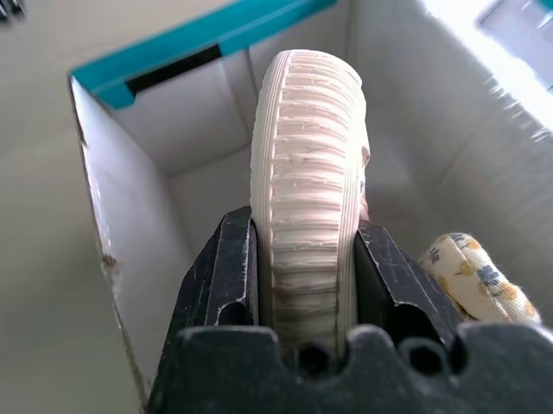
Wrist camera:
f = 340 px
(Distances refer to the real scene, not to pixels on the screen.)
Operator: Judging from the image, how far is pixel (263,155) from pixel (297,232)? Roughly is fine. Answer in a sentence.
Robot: I'd say 2 centimeters.
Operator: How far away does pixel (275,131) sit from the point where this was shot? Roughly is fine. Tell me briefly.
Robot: Around 8 centimeters.
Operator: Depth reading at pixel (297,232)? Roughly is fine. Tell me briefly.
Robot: Somewhere near 7 centimeters.
